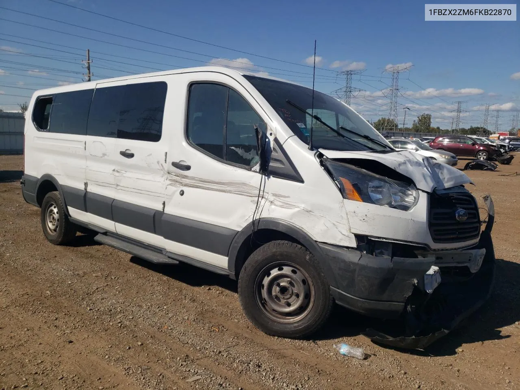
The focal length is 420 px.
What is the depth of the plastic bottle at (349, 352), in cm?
340.6
